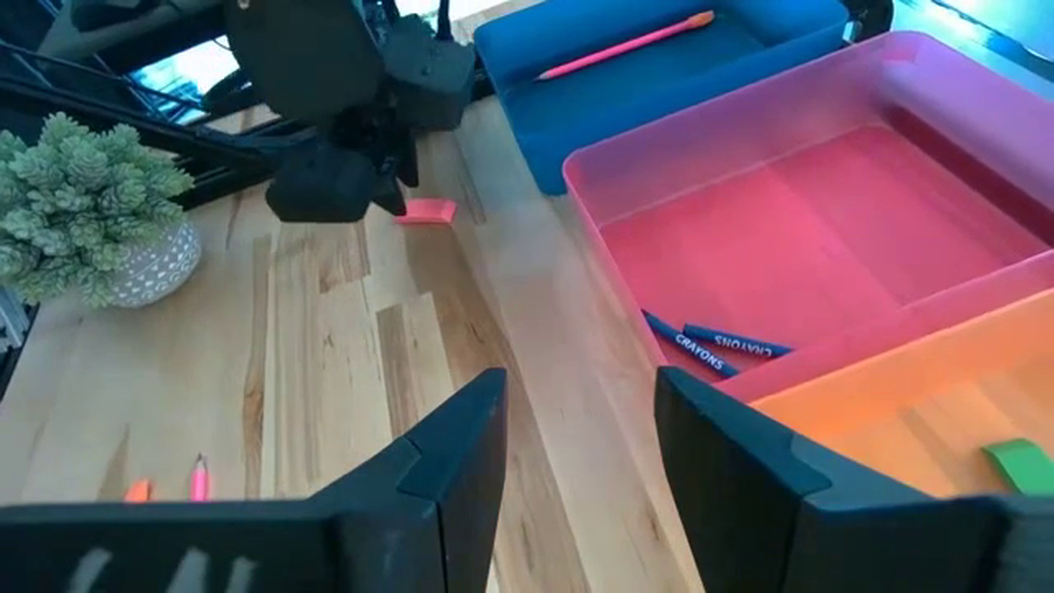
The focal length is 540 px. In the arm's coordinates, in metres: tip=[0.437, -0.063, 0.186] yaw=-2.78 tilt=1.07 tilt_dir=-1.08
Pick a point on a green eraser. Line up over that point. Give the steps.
Green eraser: pixel (1020, 462)
Where the gripper would land: (649, 588)
Gap right in the image ≈ 0.176 m
Gap up in the image ≈ 0.044 m
Image right, in the arm's axes = (cos(yaw), sin(yaw)) = (cos(-2.78), sin(-2.78)) = (-0.935, -0.354)
Image up, in the arm's axes = (-sin(yaw), cos(yaw)) = (0.354, -0.935)
Move = gap right × image right + gap up × image up = 0.176 × (-0.935, -0.354) + 0.044 × (0.354, -0.935) = (-0.149, -0.103) m
Goal = tip + move = (0.437, -0.063) + (-0.149, -0.103) = (0.288, -0.166) m
Distance to move = √((-0.149)² + (-0.103)²) = 0.181 m
Already lined up (within 0.02 m)? 0.181 ≥ 0.02, so no
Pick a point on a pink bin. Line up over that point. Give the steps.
Pink bin: pixel (791, 198)
Where the gripper would land: (649, 588)
Gap right in the image ≈ 0.130 m
Gap up in the image ≈ 0.239 m
Image right, in the arm's axes = (cos(yaw), sin(yaw)) = (cos(-2.78), sin(-2.78)) = (-0.935, -0.354)
Image up, in the arm's axes = (-sin(yaw), cos(yaw)) = (0.354, -0.935)
Move = gap right × image right + gap up × image up = 0.130 × (-0.935, -0.354) + 0.239 × (0.354, -0.935) = (-0.037, -0.269) m
Goal = tip + move = (0.437, -0.063) + (-0.037, -0.269) = (0.400, -0.332) m
Distance to move = √((-0.037)² + (-0.269)²) = 0.272 m
Already lined up (within 0.02 m)? 0.272 ≥ 0.02, so no
